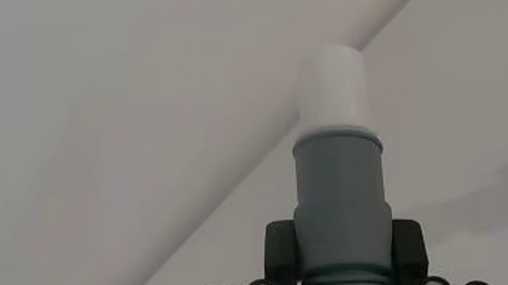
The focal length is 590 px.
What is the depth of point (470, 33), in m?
0.465
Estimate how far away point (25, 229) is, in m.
0.308
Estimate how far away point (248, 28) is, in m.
0.402
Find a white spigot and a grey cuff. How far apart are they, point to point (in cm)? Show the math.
White spigot: pixel (333, 92), depth ≈ 15.6 cm
Grey cuff: pixel (339, 189), depth ≈ 14.8 cm
Difference in the image plane ≈ 2.6 cm
Depth difference = 15.6 - 14.8 = 0.8 cm
Distance = √(difference in the image plane² + depth difference²) = √(2.6² + 0.8²) = 2.7 cm
